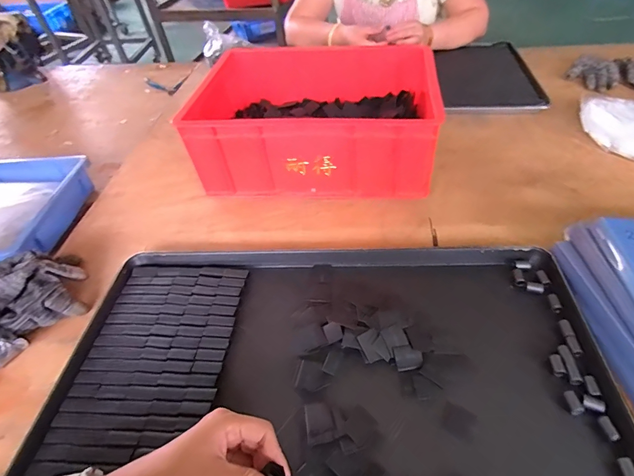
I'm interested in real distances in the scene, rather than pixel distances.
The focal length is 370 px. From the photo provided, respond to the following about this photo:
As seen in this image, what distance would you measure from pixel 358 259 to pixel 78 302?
14.57 inches

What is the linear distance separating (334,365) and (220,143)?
378 millimetres

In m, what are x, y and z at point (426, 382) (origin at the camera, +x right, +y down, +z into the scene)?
(0.122, 0.159, 0.400)

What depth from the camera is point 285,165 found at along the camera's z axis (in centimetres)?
60.4

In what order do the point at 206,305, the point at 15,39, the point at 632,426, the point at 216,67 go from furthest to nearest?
the point at 15,39
the point at 216,67
the point at 206,305
the point at 632,426

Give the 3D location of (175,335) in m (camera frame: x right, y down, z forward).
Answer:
(-0.168, 0.117, 0.464)

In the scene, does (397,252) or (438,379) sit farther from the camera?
(397,252)

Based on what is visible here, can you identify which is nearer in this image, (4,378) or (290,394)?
(290,394)

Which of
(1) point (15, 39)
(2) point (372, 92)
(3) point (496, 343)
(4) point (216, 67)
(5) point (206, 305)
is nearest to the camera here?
(3) point (496, 343)

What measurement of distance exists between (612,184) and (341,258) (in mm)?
488

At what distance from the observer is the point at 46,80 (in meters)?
1.122

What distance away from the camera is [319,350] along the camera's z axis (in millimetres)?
438

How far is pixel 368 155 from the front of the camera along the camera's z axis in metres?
0.562

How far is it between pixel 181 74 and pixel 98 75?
262 millimetres

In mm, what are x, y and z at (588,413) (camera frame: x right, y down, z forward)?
(276, 178, 356)

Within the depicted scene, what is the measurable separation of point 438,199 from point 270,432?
1.406 ft

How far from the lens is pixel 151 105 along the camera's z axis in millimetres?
980

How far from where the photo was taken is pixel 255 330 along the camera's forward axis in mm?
467

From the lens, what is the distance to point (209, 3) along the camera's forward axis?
7.365 ft

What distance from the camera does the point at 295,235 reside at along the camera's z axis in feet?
1.955

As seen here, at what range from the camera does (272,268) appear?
0.541 metres

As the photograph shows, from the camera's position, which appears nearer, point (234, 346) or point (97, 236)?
point (234, 346)

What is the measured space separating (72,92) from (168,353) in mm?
947
